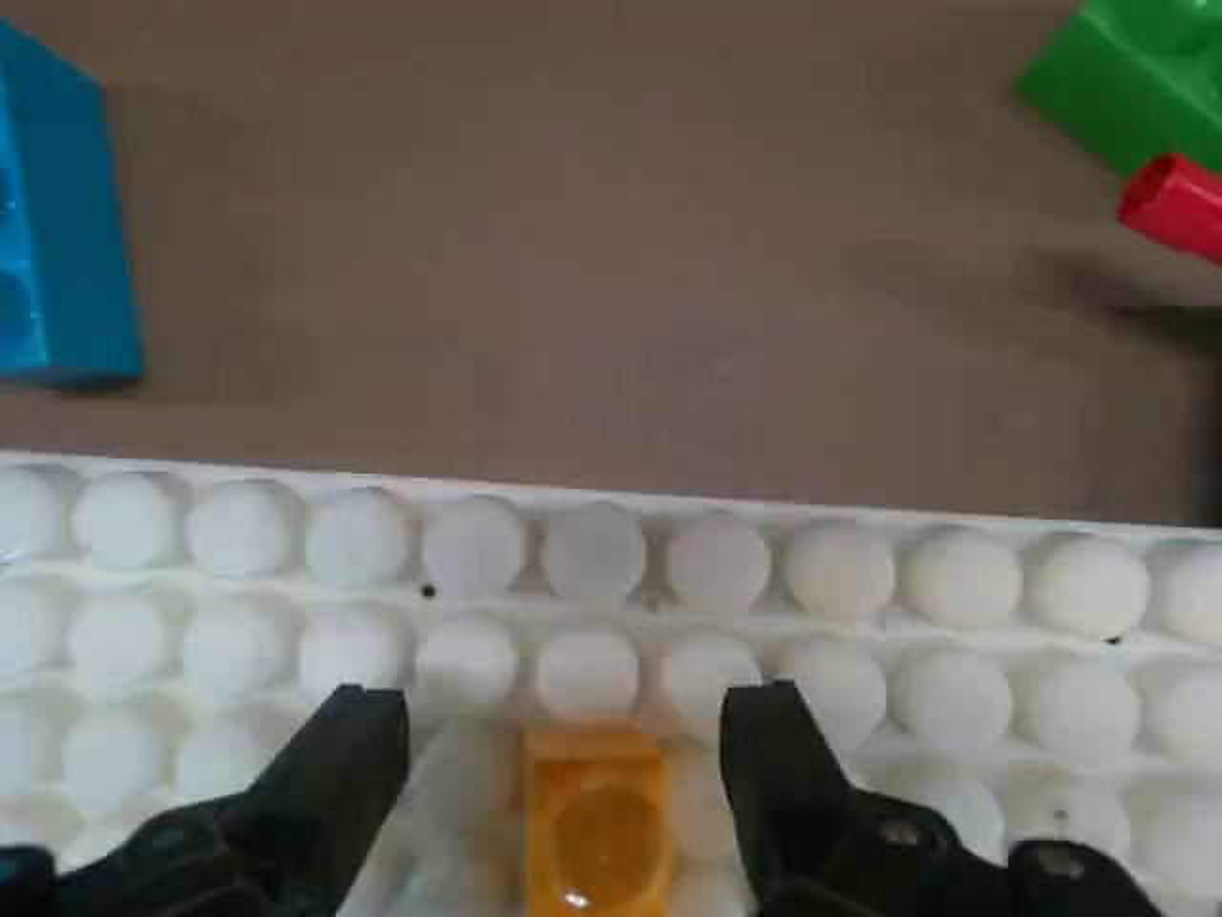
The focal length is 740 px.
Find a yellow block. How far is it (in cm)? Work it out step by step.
Pixel: (596, 816)
Edge pixels: (526, 819), (669, 819)
Size in the image = 669 − 526 = 143 px
True size ≈ 3.1 cm
Distance from the camera = focal length × true size / size in the image = 740 × 3.1 / 143 = 16.0 cm
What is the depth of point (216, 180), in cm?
23.1
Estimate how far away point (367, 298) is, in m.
0.23
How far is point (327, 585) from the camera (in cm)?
20.3
